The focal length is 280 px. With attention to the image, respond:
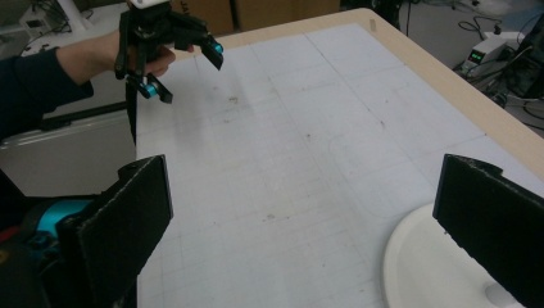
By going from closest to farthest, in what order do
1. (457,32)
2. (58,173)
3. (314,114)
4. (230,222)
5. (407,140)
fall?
(230,222), (407,140), (314,114), (58,173), (457,32)

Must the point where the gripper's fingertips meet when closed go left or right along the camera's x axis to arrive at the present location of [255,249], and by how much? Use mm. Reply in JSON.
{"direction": "left", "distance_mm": 27}

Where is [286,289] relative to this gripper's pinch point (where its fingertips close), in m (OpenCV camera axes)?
(0.007, 0.134, 0.175)

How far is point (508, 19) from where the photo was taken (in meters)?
1.805

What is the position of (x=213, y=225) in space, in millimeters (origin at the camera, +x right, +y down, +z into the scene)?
(-71, 87, 339)

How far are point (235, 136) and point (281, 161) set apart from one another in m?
0.088

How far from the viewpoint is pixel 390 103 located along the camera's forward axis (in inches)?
18.18

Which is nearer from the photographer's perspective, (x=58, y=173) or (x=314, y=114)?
(x=314, y=114)

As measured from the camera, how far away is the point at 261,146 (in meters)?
0.417

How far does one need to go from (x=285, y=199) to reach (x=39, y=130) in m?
1.585

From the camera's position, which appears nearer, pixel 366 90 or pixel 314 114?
pixel 314 114

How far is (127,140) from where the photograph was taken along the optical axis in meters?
1.305

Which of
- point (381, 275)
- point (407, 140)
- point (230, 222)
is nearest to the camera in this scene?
point (381, 275)

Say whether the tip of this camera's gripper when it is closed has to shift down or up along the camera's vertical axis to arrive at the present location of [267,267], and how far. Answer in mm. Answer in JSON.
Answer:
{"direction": "down", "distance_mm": 117}

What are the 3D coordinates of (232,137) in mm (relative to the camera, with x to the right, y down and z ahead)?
(-60, -24, 434)

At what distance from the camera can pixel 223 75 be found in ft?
1.783

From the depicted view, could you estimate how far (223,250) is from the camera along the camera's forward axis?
31.8 cm

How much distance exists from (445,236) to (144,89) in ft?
1.265

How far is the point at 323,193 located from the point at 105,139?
4.237ft

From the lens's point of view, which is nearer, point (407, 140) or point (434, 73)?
point (407, 140)

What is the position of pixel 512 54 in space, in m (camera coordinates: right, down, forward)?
(1.281, -0.527, 1.474)

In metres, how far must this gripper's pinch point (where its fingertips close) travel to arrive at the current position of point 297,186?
0.260

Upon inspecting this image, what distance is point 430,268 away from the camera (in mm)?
277

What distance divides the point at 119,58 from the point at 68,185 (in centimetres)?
109.0

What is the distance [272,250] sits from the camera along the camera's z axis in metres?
0.314

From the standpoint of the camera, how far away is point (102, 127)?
54.08 inches

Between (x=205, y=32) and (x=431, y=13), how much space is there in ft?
7.210
